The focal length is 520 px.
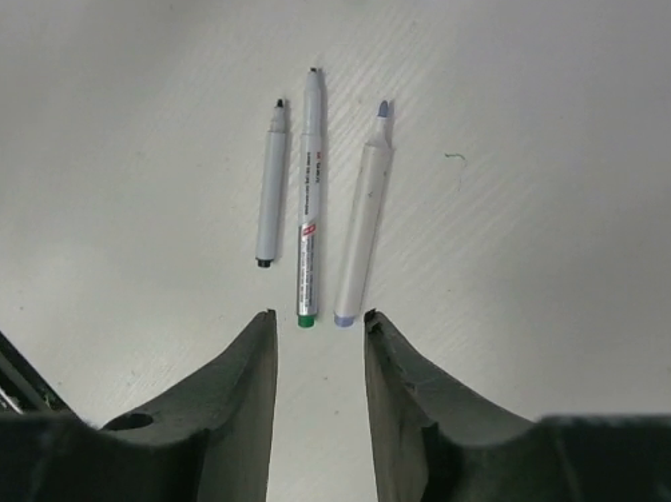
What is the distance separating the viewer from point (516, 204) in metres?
0.233

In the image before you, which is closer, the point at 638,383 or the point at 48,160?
the point at 638,383

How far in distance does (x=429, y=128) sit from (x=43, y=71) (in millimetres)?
235

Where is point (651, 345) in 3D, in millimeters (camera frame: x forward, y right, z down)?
(226, 137, 41)

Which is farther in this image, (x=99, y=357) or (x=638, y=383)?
(x=99, y=357)

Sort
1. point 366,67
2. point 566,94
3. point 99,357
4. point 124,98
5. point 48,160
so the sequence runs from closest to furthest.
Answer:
point 566,94, point 366,67, point 124,98, point 48,160, point 99,357

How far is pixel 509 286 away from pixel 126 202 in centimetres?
22.1

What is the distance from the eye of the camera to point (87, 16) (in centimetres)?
29.0

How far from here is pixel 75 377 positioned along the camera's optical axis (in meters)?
0.358

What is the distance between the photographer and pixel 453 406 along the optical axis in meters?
0.081

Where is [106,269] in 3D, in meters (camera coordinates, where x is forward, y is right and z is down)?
(0.326, -0.145, 0.011)

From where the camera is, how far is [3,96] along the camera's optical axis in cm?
32.5

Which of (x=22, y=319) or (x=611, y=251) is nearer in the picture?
(x=611, y=251)

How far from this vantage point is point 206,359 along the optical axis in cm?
31.4

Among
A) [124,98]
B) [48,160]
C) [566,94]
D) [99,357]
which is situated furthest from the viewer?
[99,357]

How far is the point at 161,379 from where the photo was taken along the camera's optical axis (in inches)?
13.01

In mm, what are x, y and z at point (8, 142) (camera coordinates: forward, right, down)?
(332, -211, -70)

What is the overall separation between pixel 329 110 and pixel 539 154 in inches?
3.87

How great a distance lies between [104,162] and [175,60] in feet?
0.255

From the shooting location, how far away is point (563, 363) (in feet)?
0.789

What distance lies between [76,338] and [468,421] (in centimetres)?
34.0

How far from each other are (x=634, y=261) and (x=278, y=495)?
0.768 feet

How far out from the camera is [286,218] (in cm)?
27.4
